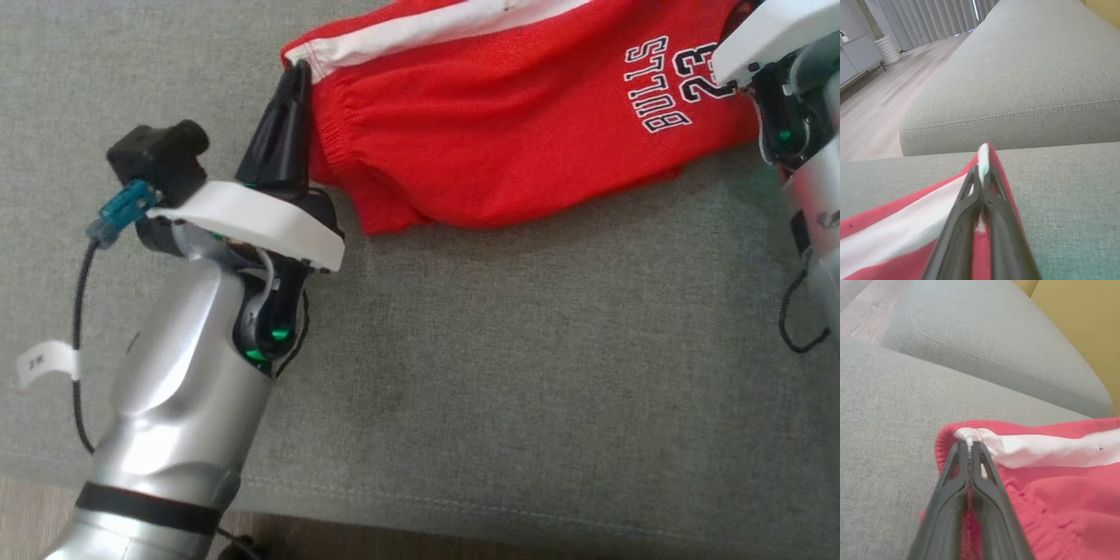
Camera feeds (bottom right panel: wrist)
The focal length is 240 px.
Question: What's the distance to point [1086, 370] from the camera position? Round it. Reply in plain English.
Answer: Its depth is about 63 cm.

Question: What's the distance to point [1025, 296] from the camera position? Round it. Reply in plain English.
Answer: Its depth is about 108 cm.

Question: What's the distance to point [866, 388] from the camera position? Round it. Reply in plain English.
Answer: Its depth is about 20 cm.

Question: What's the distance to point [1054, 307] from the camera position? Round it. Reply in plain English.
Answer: Its depth is about 111 cm.

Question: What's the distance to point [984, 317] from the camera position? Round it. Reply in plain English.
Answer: Its depth is about 55 cm.

